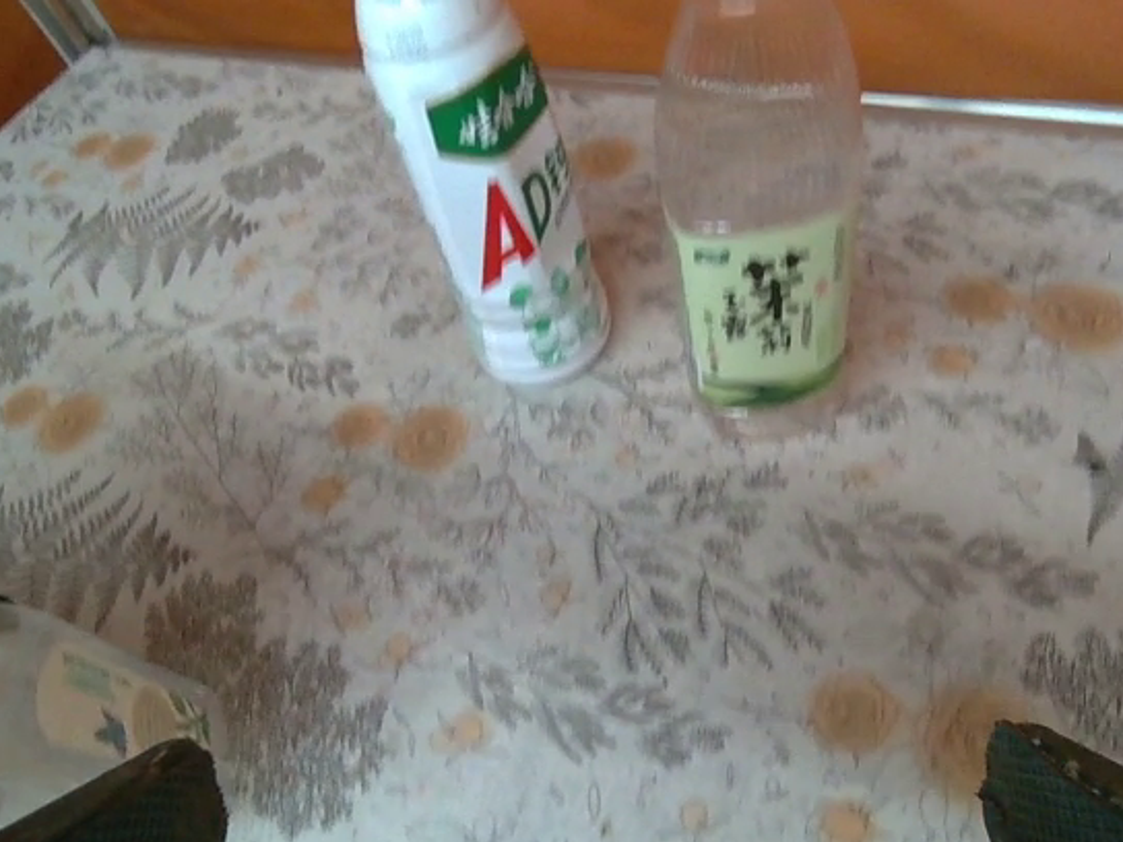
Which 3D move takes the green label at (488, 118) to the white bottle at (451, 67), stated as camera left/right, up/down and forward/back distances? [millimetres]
10 mm left, 9 mm up and 15 mm back.

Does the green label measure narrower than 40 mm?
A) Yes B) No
A) Yes

